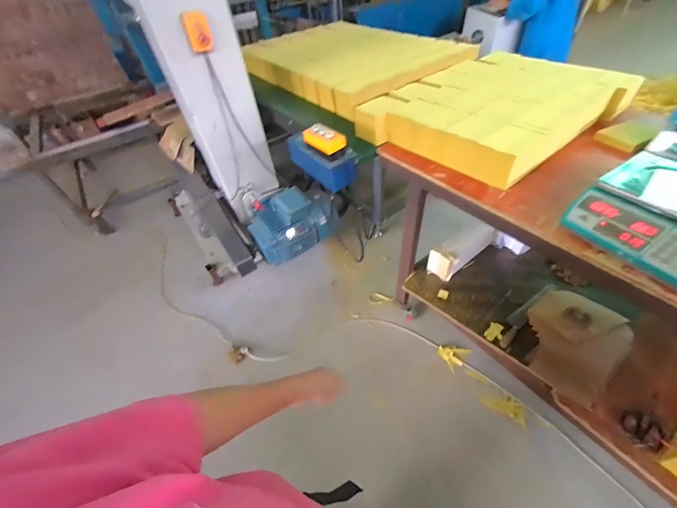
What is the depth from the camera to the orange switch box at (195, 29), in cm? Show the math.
Opposite edges: (191, 10), (204, 53)
Real size parallel to the image plane ≈ 17.9 cm
Size in the image = √((204 − 191)² + (53 − 10)²) = 45 px
Focal length ≈ 290 px
Distance = focal length × real size / size in the image = 290 × 17.9 / 45 = 115.4 cm
